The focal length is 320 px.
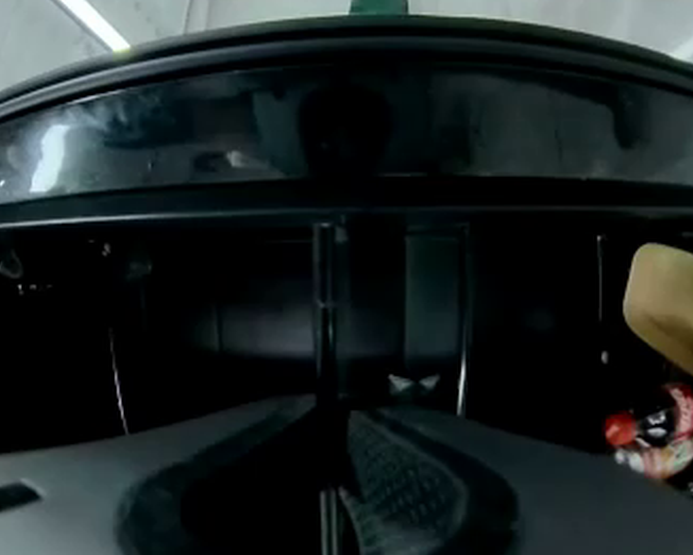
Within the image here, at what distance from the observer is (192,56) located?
2.86 inches

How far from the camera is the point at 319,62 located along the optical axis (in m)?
0.074

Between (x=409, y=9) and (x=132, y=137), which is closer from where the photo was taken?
(x=132, y=137)

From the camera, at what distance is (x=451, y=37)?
2.84 inches

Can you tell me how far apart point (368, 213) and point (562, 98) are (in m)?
0.068

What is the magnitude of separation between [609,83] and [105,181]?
0.542ft

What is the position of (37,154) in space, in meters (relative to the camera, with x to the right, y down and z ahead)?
(-0.112, -0.042, 0.082)

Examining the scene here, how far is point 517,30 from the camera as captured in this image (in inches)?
2.84

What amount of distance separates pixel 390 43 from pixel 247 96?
1.63 inches

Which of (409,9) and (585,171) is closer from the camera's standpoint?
(585,171)

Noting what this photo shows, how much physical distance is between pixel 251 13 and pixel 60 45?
96.85 inches

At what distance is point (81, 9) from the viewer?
4.432ft

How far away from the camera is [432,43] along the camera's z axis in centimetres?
7.2

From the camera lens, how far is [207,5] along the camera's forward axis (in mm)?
3093

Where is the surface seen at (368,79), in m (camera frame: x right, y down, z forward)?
(0.006, -0.052, 0.075)

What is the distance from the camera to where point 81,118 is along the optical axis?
0.077m

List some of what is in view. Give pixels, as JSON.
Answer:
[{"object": "tan container", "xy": [689, 311]}]
